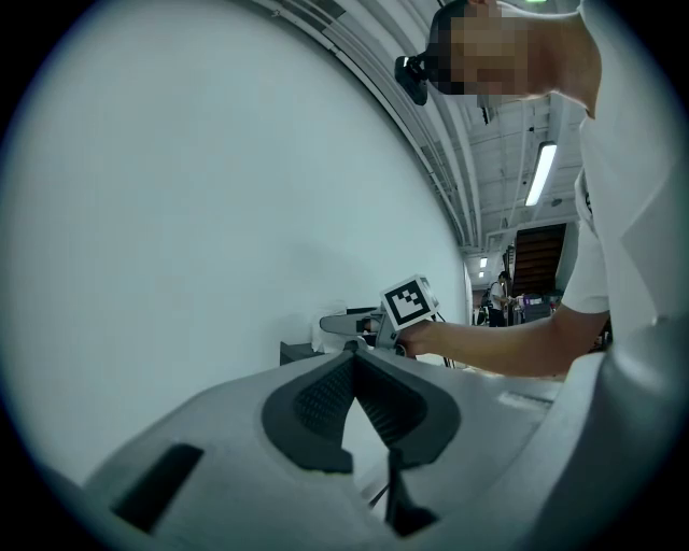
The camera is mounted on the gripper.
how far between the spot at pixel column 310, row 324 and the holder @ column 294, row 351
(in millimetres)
Around 84 millimetres, point to point.
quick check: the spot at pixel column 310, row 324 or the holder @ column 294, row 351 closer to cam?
Should be the holder @ column 294, row 351.
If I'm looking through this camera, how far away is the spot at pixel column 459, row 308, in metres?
The spot at pixel column 459, row 308 sits about 2.443 metres away.
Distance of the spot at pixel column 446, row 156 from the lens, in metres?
The camera is 1.339 metres from the spot at pixel column 446, row 156.
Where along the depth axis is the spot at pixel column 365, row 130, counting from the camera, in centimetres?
About 68.1 centimetres.
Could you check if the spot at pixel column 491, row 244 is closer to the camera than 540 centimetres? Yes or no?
Yes.
